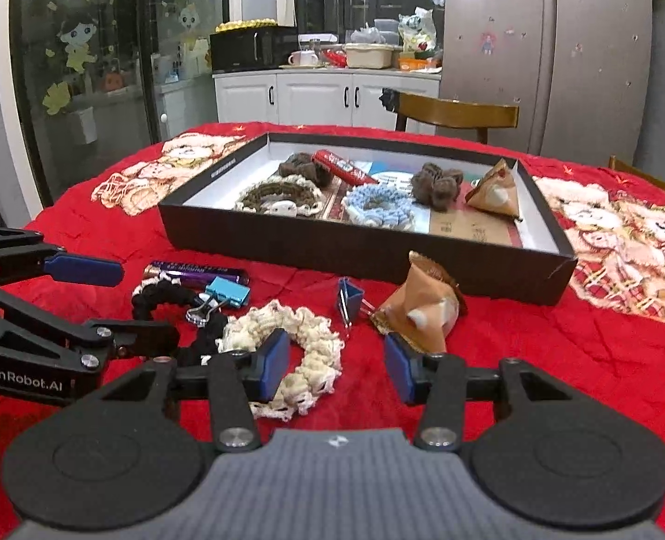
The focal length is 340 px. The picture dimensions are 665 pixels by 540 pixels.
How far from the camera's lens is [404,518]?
0.039 m

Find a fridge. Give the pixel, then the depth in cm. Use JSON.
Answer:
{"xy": [593, 52], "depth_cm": 84.7}

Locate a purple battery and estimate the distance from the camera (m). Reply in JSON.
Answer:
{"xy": [189, 268], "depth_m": 0.241}

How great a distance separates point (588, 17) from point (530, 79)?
0.404 metres

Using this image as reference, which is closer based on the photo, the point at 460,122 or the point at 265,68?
the point at 460,122

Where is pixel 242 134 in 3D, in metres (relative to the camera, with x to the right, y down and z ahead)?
(-0.163, -0.240, 0.571)

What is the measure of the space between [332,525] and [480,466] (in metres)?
0.026

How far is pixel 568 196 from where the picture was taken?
36.0 centimetres

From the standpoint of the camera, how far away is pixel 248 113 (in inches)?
74.87

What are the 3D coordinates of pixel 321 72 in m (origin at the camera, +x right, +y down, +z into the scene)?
(-0.061, -1.050, 1.629)

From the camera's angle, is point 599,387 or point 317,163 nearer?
point 599,387

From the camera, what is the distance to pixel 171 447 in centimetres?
5.1

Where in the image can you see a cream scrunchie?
[295, 344]

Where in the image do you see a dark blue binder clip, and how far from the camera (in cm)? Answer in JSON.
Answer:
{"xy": [350, 300], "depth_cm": 20.0}

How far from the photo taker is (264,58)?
168.2 cm

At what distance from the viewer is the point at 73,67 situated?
1041 mm

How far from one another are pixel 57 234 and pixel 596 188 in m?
0.703

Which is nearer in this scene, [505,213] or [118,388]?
[118,388]

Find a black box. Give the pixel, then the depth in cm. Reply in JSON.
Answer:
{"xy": [352, 248], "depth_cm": 23.0}

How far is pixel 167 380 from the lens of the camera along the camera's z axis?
0.254ft

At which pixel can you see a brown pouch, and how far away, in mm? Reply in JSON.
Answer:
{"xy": [421, 307], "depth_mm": 180}

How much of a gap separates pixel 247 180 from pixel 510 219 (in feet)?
0.936

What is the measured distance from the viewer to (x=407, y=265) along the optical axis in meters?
0.225
